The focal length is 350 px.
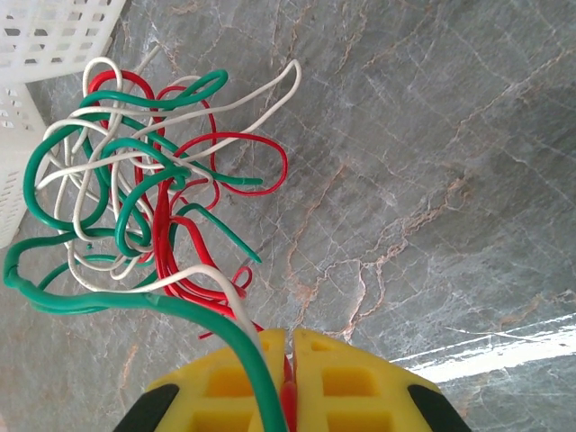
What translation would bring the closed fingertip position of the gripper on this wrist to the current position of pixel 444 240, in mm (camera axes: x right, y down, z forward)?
(57, -25, 38)

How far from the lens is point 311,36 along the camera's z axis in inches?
5.65

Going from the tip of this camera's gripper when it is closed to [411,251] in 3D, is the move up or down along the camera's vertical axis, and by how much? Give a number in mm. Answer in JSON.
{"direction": "up", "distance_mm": 20}

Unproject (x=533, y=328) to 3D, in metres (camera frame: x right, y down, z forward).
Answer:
(0.083, 0.040, 0.120)

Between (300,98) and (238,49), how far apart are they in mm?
42

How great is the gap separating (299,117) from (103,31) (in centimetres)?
13.4

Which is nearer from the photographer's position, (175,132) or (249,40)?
(249,40)

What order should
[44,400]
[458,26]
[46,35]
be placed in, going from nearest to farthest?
[458,26]
[46,35]
[44,400]

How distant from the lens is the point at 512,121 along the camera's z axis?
0.111 meters

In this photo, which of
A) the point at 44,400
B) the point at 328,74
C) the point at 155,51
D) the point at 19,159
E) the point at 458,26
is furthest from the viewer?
the point at 44,400

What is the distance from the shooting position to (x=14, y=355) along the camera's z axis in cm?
48.9

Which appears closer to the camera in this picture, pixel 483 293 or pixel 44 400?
pixel 483 293

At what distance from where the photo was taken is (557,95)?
0.104 m

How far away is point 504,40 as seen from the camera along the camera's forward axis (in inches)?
4.26

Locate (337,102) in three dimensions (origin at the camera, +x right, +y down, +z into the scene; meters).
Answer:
(0.019, -0.045, 0.143)

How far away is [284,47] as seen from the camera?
15.2cm

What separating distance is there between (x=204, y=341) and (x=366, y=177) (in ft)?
0.517

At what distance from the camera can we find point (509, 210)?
117 mm

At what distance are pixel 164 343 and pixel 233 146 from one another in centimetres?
16.5

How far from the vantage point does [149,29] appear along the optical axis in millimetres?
197

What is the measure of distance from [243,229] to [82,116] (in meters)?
0.091

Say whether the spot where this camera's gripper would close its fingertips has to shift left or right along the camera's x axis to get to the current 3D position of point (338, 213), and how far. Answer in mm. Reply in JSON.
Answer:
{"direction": "right", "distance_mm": 20}

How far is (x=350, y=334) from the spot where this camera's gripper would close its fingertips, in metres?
0.078

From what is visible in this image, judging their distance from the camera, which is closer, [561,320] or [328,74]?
[561,320]

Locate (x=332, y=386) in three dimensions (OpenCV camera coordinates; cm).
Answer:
(0.8, 3.6, 7.2)

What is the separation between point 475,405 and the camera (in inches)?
5.40

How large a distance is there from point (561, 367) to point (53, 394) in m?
0.524
